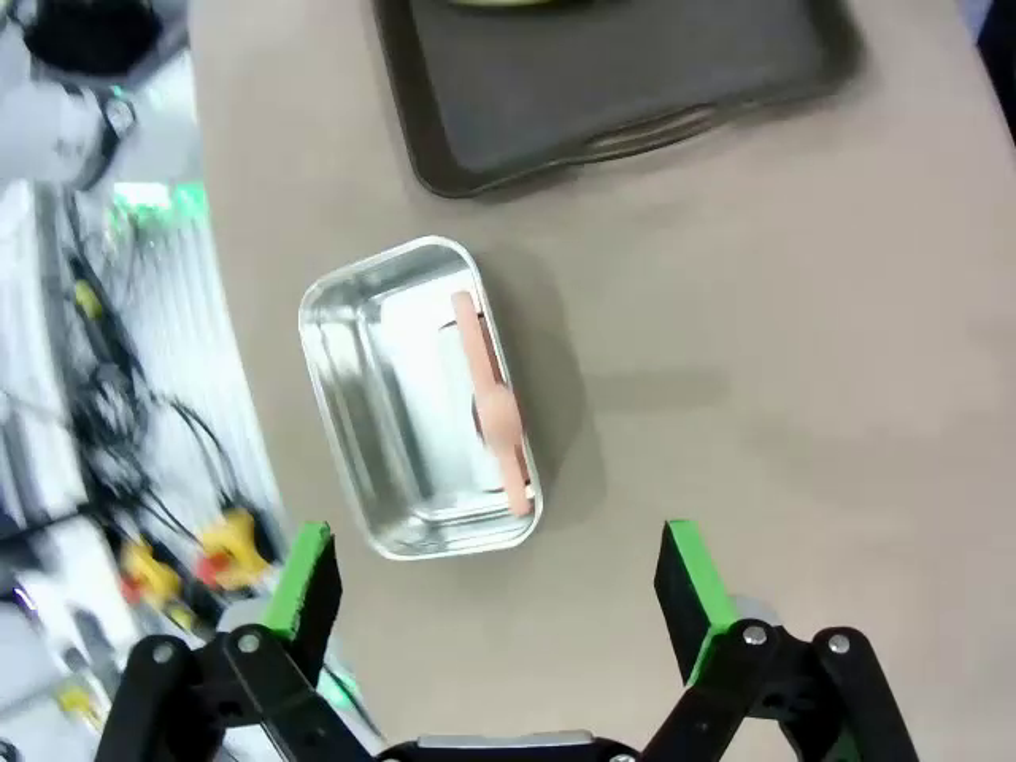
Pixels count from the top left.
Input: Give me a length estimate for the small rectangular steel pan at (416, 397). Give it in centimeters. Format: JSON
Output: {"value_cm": 18.8}
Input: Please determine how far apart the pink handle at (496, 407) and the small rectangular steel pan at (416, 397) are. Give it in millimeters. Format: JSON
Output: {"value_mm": 102}
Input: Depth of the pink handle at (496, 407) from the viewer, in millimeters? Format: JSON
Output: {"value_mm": 315}
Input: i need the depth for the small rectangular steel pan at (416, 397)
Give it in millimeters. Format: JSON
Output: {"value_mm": 400}
